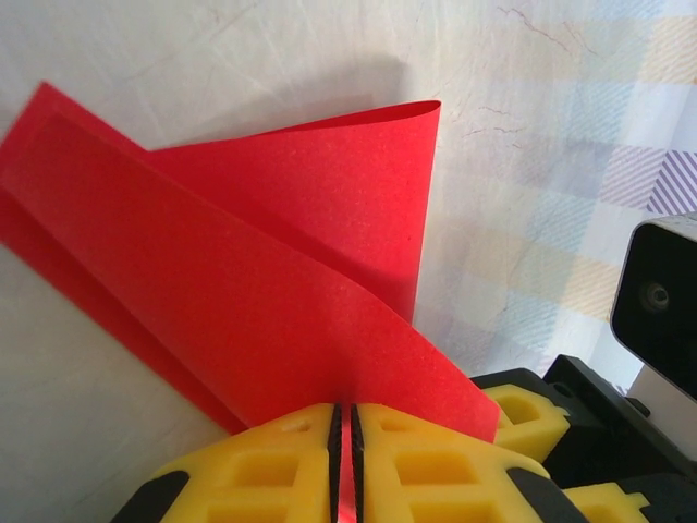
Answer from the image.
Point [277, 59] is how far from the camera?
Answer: Its depth is about 6.6 centimetres.
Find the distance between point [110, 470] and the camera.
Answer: 6.6 centimetres from the camera.
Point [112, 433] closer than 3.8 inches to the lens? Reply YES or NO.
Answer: YES.
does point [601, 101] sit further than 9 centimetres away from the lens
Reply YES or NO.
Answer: YES.
